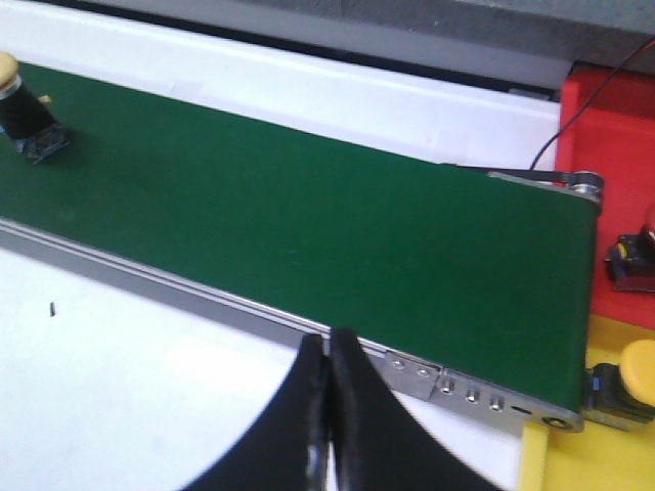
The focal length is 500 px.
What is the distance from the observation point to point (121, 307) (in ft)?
1.317

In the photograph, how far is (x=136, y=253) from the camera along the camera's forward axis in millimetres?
343

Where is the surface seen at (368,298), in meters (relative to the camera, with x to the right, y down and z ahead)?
(0.028, 0.041, 0.321)

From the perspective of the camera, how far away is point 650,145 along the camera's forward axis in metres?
0.463

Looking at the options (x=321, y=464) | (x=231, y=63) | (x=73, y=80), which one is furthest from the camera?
(x=231, y=63)

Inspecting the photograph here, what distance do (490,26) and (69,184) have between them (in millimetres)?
375

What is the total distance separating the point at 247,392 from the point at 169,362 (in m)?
0.064

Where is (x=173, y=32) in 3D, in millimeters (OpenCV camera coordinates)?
(-175, -233, 587)

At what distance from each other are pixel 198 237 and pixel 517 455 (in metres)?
0.257

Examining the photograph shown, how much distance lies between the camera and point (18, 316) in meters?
0.400

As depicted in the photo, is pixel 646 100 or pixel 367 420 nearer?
pixel 367 420

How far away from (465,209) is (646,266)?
13.2 cm

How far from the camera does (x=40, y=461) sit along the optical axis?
13.46 inches

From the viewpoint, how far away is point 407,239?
0.342m

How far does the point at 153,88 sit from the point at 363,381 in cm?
51.8

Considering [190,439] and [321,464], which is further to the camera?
[190,439]

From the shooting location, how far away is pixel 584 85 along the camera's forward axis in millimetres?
466

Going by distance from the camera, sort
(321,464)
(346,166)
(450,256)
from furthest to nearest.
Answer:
(346,166) → (450,256) → (321,464)

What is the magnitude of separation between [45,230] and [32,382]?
4.46 inches

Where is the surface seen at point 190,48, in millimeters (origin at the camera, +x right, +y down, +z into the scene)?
(-150, -208, 570)

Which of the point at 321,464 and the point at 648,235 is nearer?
the point at 321,464

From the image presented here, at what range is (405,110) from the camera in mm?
503

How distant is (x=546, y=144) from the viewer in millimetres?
432
